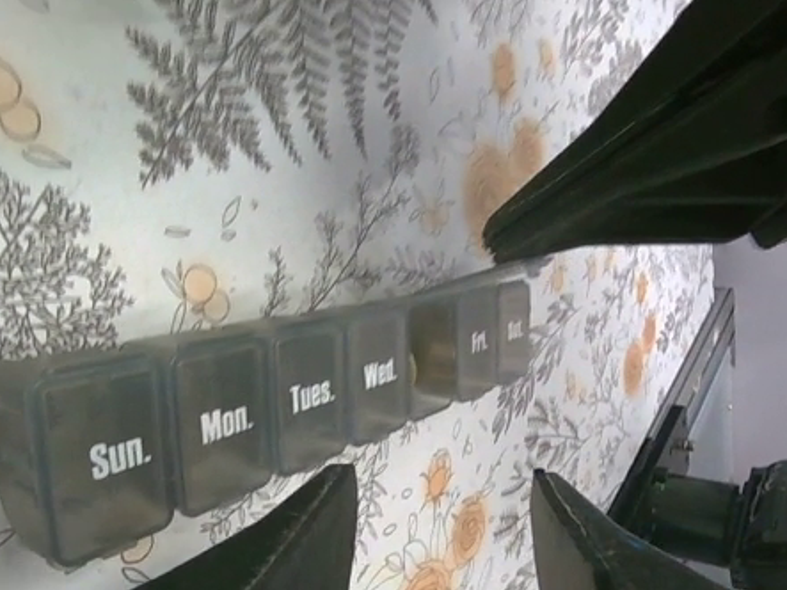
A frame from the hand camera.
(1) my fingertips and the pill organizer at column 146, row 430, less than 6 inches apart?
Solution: yes
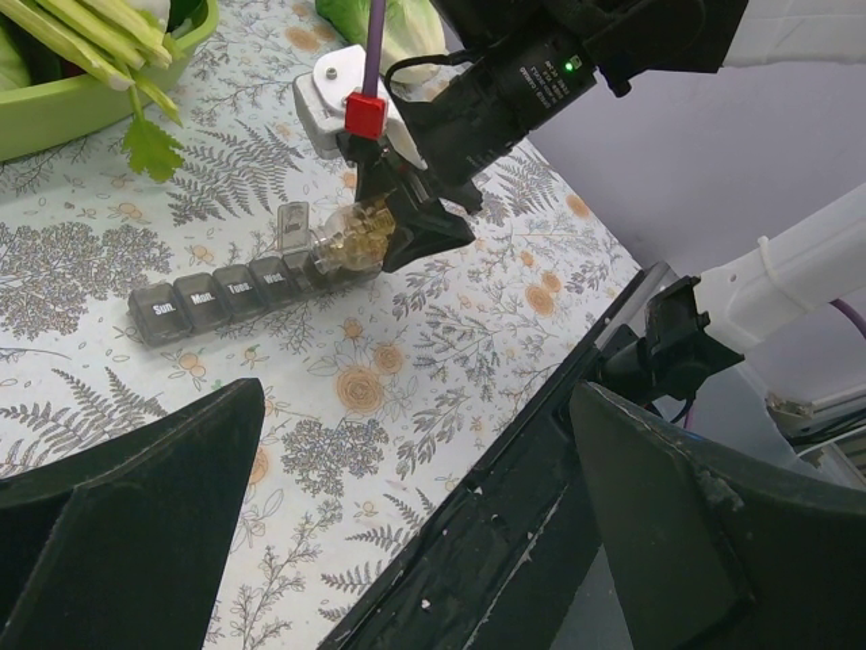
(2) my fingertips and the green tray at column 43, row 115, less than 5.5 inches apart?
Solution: no
